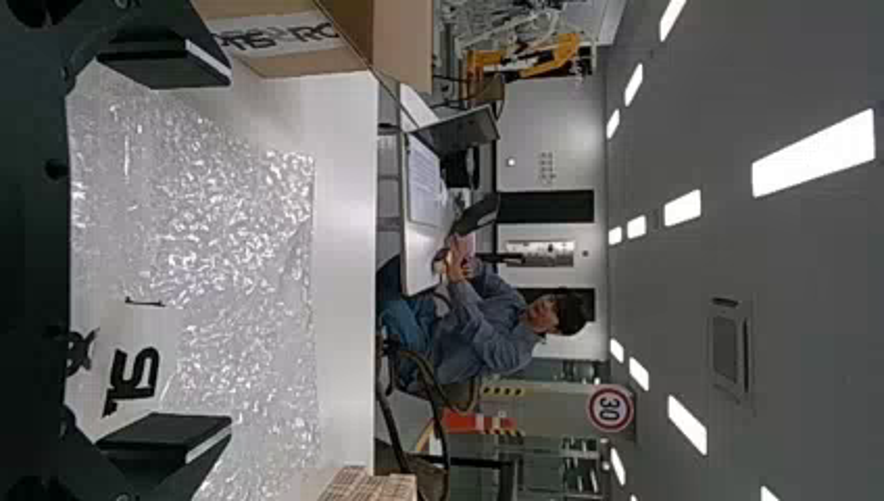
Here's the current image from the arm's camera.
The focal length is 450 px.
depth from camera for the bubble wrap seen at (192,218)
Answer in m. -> About 0.25 metres from the camera.
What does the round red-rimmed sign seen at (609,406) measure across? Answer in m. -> Close to 0.46 metres.
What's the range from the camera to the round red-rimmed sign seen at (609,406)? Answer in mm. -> I'd estimate 4594 millimetres.
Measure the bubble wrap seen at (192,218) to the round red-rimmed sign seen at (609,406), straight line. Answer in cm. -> 496 centimetres
